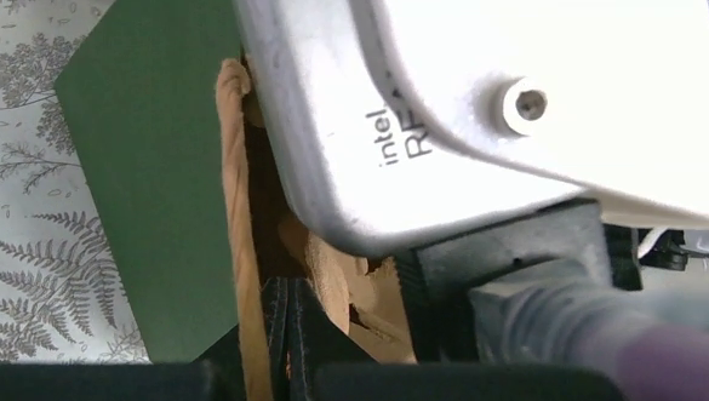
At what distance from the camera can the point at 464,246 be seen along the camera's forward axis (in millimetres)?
66

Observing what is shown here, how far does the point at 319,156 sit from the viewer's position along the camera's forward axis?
0.055 metres

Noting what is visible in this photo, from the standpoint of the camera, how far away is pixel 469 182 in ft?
0.194

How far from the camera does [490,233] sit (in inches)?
2.59

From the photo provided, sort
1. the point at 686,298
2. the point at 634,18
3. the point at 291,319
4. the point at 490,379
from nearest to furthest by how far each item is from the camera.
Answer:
the point at 490,379
the point at 634,18
the point at 291,319
the point at 686,298

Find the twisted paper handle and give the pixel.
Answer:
[235,187]

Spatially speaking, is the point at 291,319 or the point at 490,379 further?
the point at 291,319

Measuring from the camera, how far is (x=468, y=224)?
6.2 cm

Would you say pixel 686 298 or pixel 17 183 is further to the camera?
pixel 686 298

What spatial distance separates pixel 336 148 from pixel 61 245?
372mm

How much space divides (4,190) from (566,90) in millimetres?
391

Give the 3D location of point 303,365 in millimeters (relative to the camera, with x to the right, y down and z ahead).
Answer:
(-8, 27, 83)

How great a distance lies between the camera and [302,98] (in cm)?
5.3

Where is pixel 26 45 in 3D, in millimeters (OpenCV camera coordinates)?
(-235, -112, 351)

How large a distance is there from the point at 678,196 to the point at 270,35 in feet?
0.166

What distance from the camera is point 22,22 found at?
1.149ft

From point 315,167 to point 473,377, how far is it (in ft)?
0.093

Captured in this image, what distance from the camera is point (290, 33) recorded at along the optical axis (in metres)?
0.051
